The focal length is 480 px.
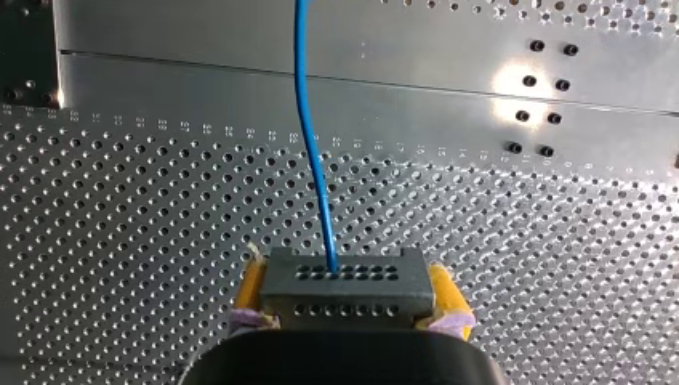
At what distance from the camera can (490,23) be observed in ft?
1.37

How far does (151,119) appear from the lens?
0.44 metres

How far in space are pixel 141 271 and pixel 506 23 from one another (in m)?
0.42

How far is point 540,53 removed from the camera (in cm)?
42.6

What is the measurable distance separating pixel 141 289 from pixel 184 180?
12.8 cm

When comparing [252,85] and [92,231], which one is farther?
[92,231]

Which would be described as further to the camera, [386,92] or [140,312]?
[140,312]

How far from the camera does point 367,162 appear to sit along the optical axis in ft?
1.50

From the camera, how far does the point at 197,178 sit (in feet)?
1.50

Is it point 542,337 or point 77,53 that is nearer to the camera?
point 77,53

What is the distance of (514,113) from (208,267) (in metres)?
0.33

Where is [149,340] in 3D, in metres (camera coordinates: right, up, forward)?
(-0.203, -0.143, 0.513)

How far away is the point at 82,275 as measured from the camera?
48.8 centimetres

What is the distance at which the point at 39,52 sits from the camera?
1.373 ft

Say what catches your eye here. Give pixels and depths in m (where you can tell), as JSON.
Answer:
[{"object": "blue cable", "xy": [309, 127]}, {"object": "connector", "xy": [340, 297]}, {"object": "perforated table", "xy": [120, 199], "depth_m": 0.464}]

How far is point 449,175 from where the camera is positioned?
0.46 m

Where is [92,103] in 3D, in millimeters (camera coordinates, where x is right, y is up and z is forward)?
(-225, 92, 436)

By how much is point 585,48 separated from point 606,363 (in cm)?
33.3
